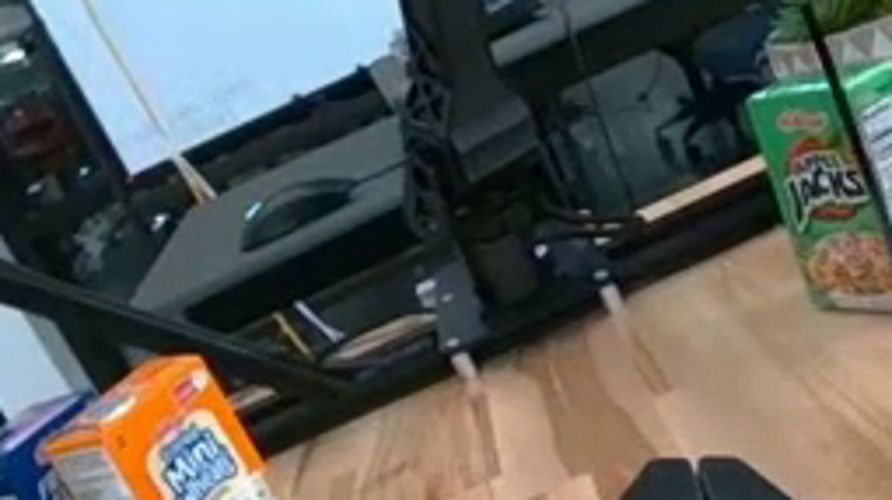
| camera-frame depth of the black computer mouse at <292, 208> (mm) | 1176 |
